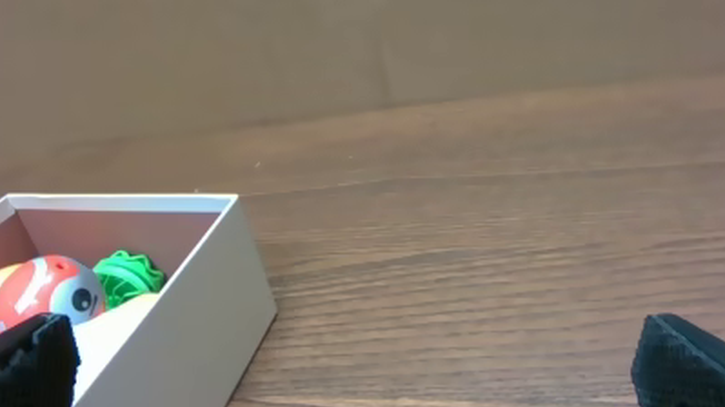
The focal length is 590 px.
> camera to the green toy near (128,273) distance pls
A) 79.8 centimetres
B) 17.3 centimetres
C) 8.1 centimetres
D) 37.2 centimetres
D
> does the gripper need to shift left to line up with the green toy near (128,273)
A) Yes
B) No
A
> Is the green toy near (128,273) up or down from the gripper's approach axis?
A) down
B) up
A
